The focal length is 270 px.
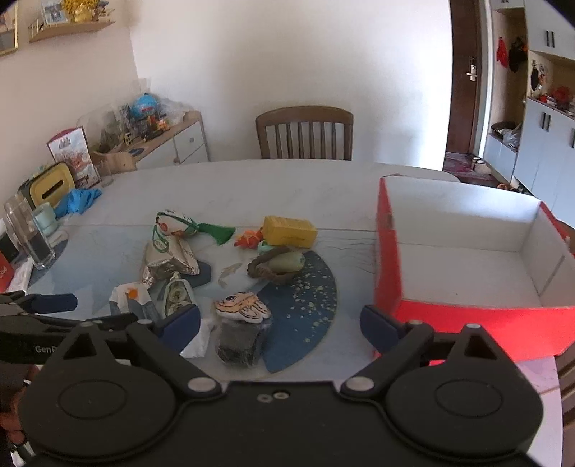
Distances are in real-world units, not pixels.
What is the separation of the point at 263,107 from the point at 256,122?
13.4 centimetres

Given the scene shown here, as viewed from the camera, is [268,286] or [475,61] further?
[475,61]

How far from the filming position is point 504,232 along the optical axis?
0.313 meters

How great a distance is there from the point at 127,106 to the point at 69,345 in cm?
144.4

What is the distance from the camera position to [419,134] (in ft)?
3.739

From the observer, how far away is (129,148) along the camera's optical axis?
956 millimetres

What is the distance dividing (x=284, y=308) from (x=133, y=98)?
142.9 centimetres

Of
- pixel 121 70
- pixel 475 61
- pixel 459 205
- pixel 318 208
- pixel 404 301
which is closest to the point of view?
pixel 404 301

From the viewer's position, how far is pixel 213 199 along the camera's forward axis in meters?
0.549

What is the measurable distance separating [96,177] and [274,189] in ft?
2.154

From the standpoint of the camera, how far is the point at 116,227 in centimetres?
51.5

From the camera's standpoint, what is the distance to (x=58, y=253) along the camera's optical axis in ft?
1.517

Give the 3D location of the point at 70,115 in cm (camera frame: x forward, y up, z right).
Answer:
(75.0, 54.3, -88.5)

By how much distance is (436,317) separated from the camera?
0.175 metres

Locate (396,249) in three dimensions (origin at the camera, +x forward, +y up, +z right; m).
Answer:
(0.212, -0.004, 0.097)

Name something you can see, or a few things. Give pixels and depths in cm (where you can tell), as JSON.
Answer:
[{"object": "wooden chair", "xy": [305, 114], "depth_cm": 111.6}, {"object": "tiger-face toy", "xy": [242, 305], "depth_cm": 28.4}, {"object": "dark block", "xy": [239, 341], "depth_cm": 25.4}, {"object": "blue cloth", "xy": [77, 202], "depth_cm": 60.9}, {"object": "yellow box", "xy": [289, 230], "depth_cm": 36.5}, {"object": "yellow holder", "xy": [50, 186]}]

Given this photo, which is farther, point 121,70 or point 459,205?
point 121,70

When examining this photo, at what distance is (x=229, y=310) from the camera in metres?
0.281
